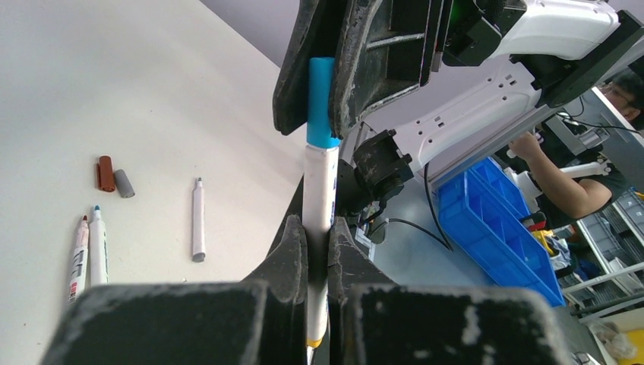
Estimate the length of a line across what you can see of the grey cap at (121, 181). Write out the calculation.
Physical size: about 3.4 cm
Edge pixels: (115, 170), (129, 197)
Size in pixels = sqrt((129 - 115)^2 + (197 - 170)^2) = 30 px
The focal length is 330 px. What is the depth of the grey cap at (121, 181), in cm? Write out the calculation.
Depth = focal length * physical size / size in pixels = 330 * 3.4 / 30 = 37.4 cm
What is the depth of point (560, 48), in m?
0.36
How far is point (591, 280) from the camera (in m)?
3.44
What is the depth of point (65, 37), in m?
0.41
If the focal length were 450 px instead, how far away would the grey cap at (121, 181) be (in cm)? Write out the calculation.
Depth = focal length * physical size / size in pixels = 450 * 3.4 / 30 = 51.0 cm
